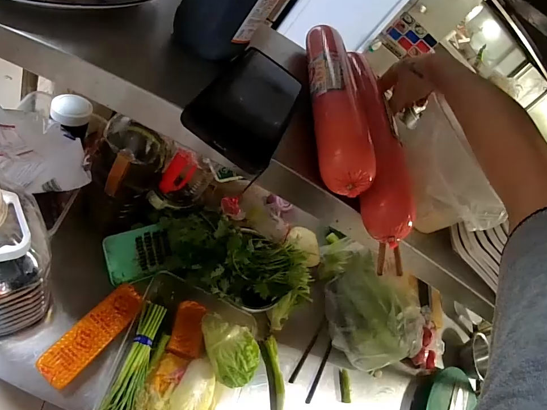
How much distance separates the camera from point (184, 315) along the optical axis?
2.004 ft

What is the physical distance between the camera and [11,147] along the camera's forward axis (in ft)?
1.185

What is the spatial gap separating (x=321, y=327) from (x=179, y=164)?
512 millimetres

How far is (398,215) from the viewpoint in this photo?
0.319m

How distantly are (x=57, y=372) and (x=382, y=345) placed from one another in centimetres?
72.3

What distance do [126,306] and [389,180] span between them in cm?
48.2

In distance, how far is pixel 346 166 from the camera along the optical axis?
306 millimetres

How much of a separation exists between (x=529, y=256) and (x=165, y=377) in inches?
22.62

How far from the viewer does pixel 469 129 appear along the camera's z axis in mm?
303

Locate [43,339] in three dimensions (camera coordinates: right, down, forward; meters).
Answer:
(-0.384, 0.230, 0.468)

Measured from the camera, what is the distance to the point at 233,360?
55.2 cm

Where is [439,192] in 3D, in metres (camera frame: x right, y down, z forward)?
(0.181, -0.015, 0.350)

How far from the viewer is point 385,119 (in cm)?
39.8

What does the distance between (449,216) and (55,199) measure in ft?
2.099

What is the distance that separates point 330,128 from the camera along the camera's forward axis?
34.2 cm

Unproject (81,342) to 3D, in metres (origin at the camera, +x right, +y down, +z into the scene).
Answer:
(-0.310, 0.227, 0.480)

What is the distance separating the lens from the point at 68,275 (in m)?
0.581
